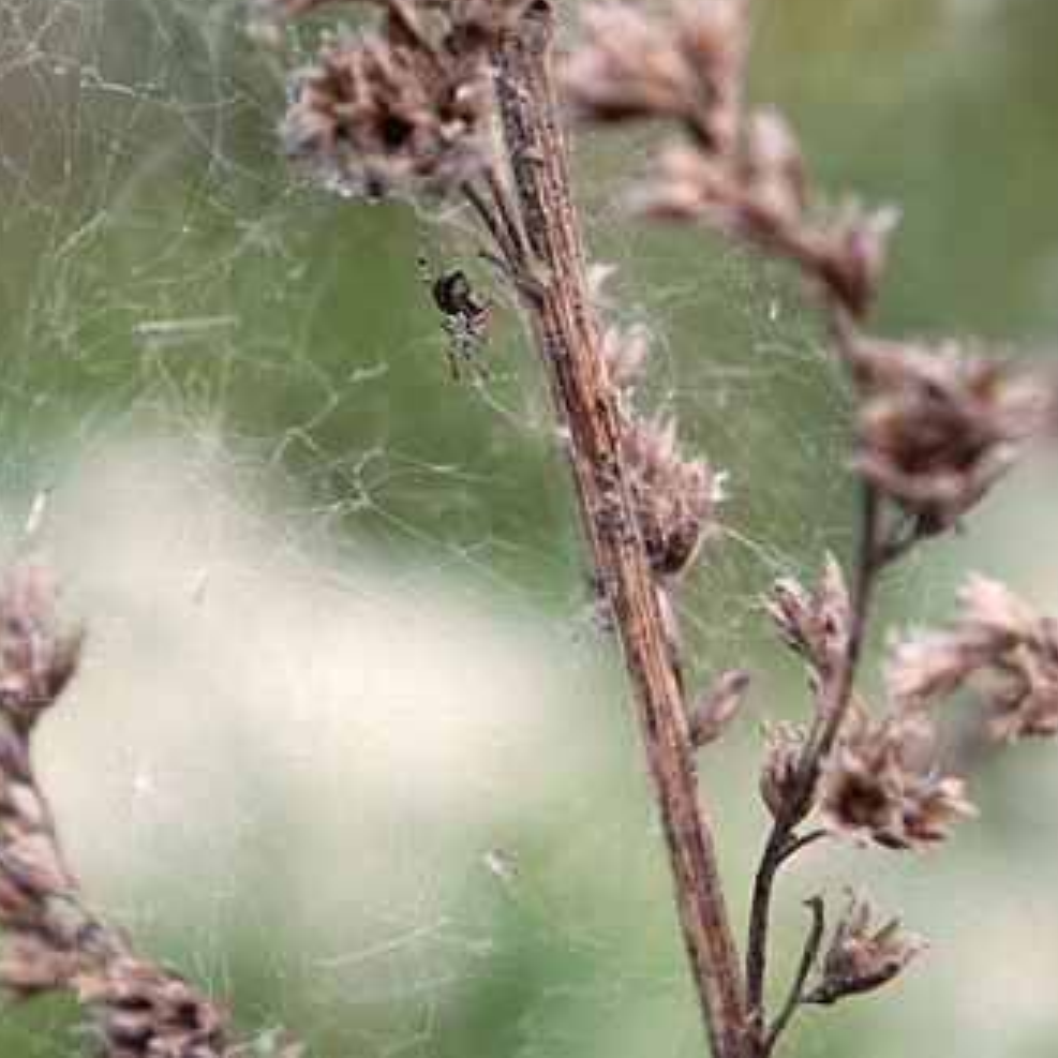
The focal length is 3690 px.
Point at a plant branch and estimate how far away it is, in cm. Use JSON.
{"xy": [615, 516], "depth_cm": 19.1}
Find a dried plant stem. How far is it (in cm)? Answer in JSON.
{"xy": [808, 783], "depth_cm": 18.5}
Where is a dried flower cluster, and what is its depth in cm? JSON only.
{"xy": [786, 220], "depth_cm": 17.4}
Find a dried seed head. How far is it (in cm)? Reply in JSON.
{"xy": [390, 114], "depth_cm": 18.1}
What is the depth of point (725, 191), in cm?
17.4
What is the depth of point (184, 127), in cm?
25.5
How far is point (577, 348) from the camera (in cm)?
18.9
